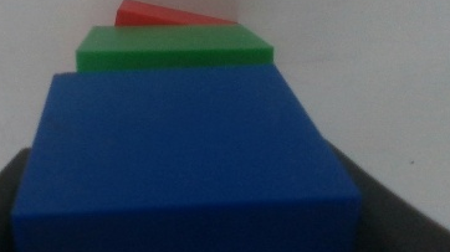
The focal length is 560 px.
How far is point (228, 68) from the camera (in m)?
0.168
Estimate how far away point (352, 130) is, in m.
0.245
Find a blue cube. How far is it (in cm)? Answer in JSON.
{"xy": [182, 158], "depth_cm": 11.8}
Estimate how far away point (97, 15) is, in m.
0.235
